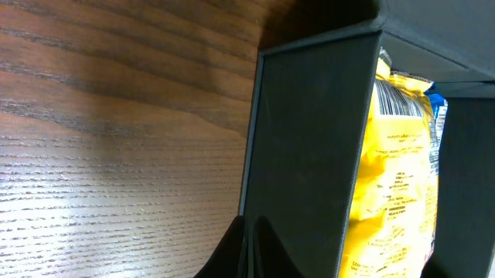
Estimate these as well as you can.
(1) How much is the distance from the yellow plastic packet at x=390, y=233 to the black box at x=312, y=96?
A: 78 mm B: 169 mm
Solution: A: 78 mm
